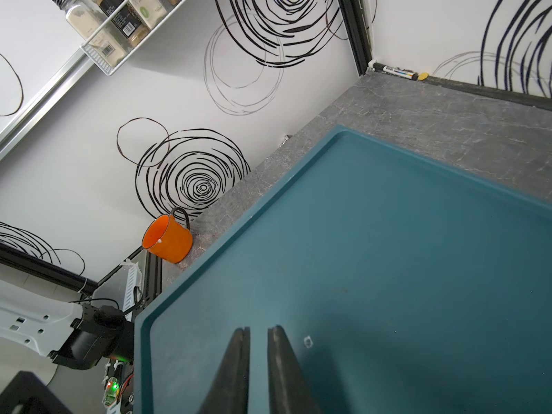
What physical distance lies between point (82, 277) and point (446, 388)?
896 millimetres

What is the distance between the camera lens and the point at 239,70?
54.2 cm

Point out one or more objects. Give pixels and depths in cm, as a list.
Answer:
- orange mug [168, 238]: 50.9 cm

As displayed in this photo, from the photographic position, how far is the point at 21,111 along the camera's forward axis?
42.5 cm

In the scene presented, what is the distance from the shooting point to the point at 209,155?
62.3cm

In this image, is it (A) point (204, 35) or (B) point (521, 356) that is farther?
(A) point (204, 35)

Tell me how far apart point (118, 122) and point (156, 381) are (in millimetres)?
549

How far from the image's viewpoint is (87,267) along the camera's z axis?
664 mm

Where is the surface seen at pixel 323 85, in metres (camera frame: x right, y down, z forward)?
(0.124, -0.307, 0.635)

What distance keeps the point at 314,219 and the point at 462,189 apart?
71mm

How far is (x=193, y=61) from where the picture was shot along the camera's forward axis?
498mm

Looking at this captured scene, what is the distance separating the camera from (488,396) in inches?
3.09

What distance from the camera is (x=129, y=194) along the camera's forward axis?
59.7 cm

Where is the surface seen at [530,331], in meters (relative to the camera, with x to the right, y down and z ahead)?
(0.082, 0.037, 0.081)

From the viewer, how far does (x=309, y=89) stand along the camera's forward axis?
0.628m

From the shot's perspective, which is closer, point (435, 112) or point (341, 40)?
point (435, 112)

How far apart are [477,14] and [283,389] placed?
1.793ft

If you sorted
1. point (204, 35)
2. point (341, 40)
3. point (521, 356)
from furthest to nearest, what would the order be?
1. point (341, 40)
2. point (204, 35)
3. point (521, 356)
